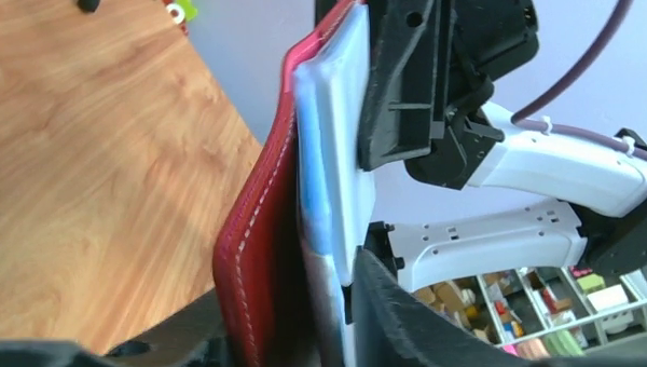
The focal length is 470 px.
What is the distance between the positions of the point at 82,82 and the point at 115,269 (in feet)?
0.56

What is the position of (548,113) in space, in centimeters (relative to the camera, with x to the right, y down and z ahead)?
(34.5, -10.6, 72.4)

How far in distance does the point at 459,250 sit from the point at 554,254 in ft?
0.32

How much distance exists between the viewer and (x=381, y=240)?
0.49 m

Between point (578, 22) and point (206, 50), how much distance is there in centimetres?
53.4

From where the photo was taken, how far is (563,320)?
162.39 inches

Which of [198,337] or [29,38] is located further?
[29,38]

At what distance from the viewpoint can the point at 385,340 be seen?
3.21 inches

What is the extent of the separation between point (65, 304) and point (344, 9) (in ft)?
0.82

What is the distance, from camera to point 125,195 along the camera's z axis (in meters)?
0.39

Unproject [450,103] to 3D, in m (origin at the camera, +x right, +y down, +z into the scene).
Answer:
(0.090, -0.057, 0.337)

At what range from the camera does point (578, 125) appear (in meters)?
0.73

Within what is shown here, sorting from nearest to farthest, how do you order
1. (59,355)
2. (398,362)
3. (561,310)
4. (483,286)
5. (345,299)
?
(59,355), (398,362), (345,299), (561,310), (483,286)

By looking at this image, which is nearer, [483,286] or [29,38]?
[29,38]

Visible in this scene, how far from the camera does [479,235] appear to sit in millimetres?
480

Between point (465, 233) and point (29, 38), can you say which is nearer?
point (29, 38)

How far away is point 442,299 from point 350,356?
469.8 centimetres

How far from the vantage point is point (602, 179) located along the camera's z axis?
41.6 cm

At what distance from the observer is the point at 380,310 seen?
0.310ft

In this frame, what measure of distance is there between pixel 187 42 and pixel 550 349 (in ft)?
14.20

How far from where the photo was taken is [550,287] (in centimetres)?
438.2

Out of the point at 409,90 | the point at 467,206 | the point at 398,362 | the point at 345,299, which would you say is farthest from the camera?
the point at 467,206

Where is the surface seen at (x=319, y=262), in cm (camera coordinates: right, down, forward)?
(-0.1, 1.9, 11.3)
